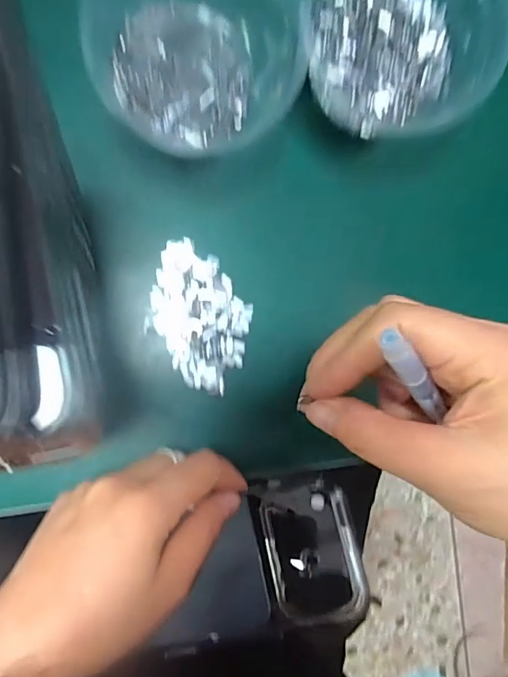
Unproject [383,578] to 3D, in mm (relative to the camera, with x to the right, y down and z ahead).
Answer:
(301, 563, 1099)

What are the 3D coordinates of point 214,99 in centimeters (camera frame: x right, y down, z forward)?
(-2.5, -13.4, 29.4)

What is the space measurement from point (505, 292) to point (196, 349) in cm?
36.1

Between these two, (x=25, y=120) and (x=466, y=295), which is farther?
(x=466, y=295)

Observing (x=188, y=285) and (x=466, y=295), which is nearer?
(x=188, y=285)

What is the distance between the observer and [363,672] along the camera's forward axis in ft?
3.507

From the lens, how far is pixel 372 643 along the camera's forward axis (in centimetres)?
108.4

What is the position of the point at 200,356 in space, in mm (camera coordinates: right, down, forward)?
(-34, 12, 291)

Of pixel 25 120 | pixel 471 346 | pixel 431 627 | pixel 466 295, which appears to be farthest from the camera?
pixel 431 627

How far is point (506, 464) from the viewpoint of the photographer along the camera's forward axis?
0.171 metres

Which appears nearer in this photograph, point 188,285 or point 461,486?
point 461,486

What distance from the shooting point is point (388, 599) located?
1.095m

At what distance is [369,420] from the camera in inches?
7.50

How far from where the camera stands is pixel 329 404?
0.201 m

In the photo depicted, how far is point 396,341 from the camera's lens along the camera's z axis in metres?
0.169

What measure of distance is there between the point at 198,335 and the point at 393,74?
0.623ft

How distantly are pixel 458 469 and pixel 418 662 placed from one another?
1.214m

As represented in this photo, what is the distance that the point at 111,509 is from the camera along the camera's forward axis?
0.197 m

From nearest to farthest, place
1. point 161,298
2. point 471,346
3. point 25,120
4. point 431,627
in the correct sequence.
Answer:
point 471,346, point 25,120, point 161,298, point 431,627

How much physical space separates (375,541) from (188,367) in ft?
3.186

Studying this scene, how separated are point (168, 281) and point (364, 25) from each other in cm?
18.2

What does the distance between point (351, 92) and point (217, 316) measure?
5.81 inches

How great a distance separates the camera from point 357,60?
308 mm
